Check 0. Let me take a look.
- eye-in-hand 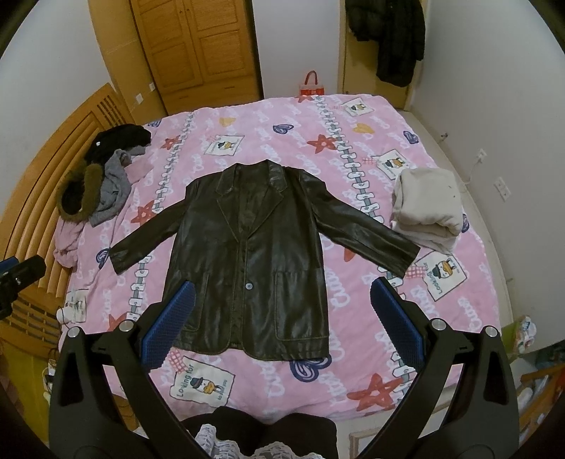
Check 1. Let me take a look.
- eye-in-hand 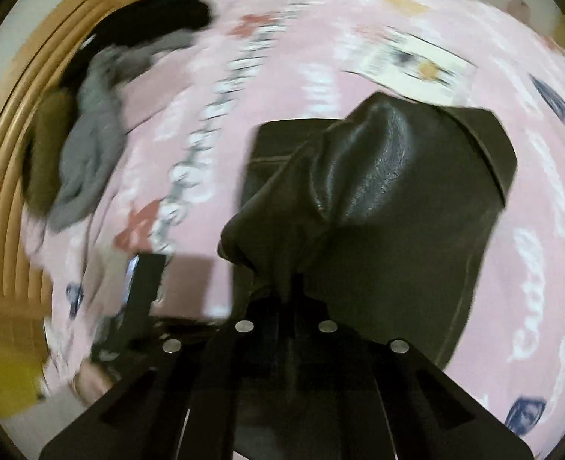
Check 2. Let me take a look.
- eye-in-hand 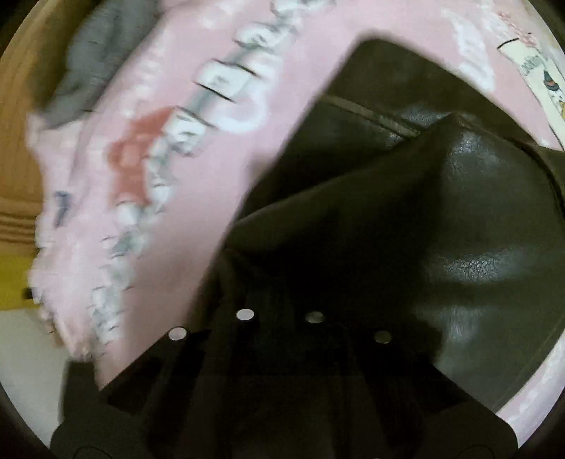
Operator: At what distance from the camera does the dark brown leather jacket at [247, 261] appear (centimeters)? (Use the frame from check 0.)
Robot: Somewhere near 72.2 centimetres.
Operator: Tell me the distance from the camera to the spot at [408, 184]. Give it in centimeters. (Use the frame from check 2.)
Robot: That's 14.0 centimetres.
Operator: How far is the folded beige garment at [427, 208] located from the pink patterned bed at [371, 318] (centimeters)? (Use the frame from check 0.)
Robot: Approximately 40.7 centimetres.
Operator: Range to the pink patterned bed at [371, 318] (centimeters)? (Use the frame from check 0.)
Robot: 59.1 centimetres.
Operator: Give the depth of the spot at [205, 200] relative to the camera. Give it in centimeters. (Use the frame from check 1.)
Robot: Approximately 32.1 centimetres.
